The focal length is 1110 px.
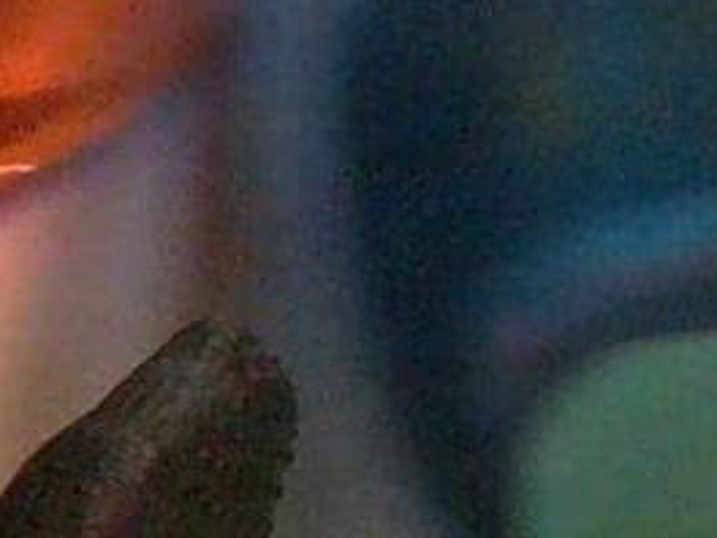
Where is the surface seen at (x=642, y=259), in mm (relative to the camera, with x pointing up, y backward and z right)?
(3, -441, 116)

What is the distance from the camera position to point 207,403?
0.289ft

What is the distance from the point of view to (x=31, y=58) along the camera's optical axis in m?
0.303

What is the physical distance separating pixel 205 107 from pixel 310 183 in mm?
52

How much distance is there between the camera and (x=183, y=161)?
0.943 ft

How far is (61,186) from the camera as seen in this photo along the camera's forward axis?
28.8 cm

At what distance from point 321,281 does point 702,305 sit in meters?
0.236

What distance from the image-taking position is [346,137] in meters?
0.310

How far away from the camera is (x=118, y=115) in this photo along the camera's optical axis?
0.999 ft

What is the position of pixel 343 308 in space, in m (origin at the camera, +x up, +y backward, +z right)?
(-0.009, -0.232, -0.003)

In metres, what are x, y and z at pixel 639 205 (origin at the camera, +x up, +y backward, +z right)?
(0.025, -0.440, 0.115)

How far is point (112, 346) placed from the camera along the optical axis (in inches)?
9.17

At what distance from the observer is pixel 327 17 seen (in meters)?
0.339

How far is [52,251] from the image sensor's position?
0.875ft
